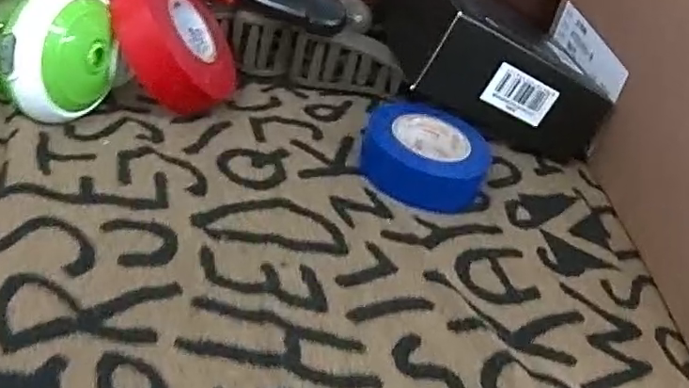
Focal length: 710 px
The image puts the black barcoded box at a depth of 29.4 centimeters.
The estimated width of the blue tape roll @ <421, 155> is 5.4 centimeters.
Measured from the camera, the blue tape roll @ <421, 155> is 28.5 centimeters away.
